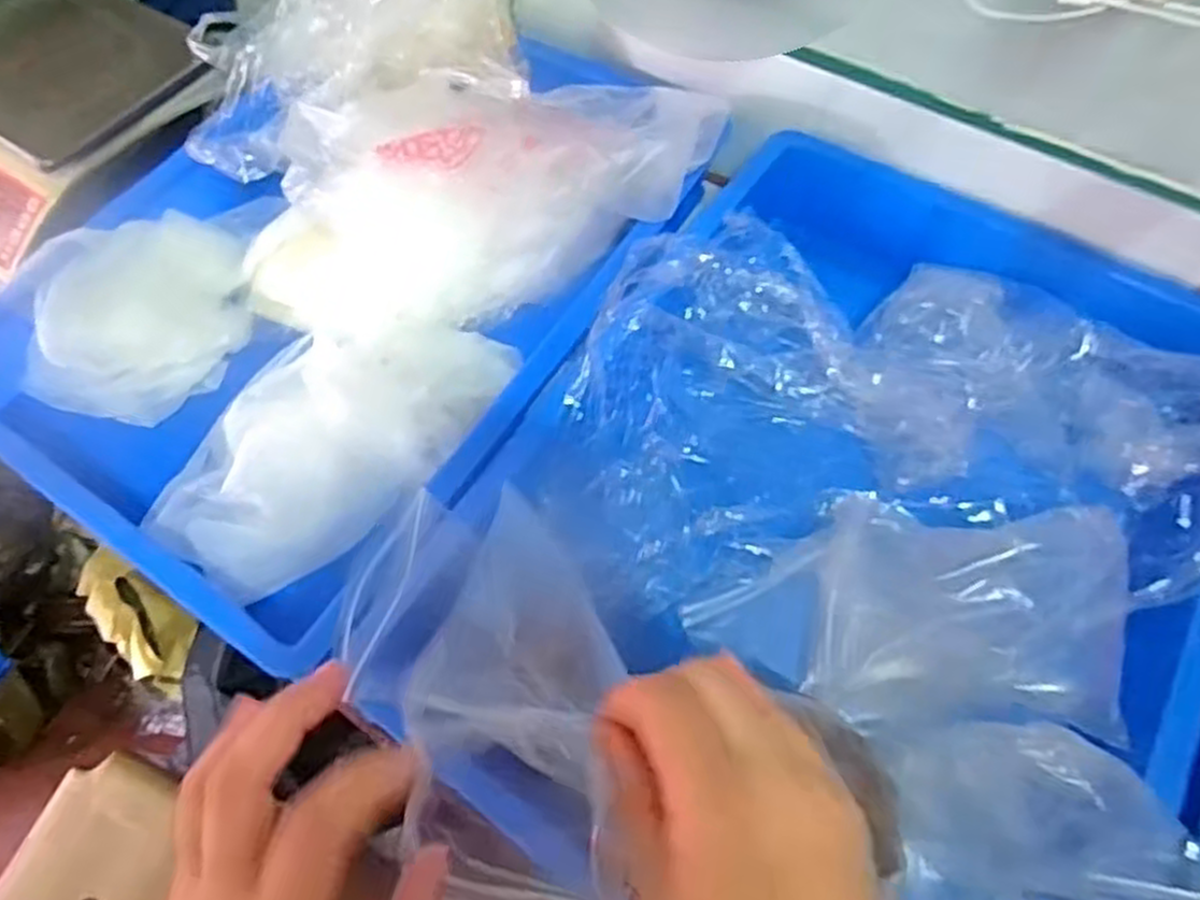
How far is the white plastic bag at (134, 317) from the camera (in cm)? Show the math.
Edges: (32, 317), (256, 317)
Physical size ≈ 19.2 cm
Apparent size = 256 - 32 = 224 px
Focal length ≈ 830 px
Depth = focal length · physical size / apparent size = 830 · 19.2 / 224 = 71.1 cm
